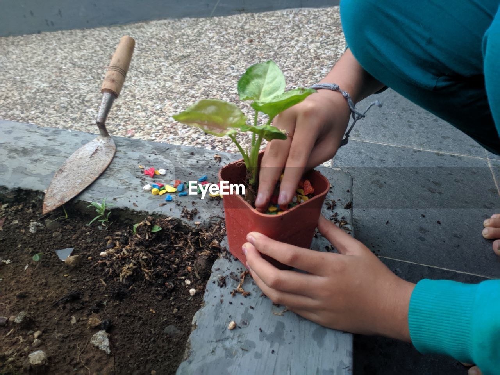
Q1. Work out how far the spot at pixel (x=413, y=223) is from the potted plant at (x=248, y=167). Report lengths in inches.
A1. roughly 13.1 in

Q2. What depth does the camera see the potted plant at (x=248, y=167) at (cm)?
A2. 43.7 cm.

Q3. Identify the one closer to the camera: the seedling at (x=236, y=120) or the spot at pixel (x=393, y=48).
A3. The seedling at (x=236, y=120) is closer.

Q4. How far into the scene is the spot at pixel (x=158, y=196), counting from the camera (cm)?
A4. About 58.9 cm.

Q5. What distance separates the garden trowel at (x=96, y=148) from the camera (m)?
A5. 0.657 m, roughly.

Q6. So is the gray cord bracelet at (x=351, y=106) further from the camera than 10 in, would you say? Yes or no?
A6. yes

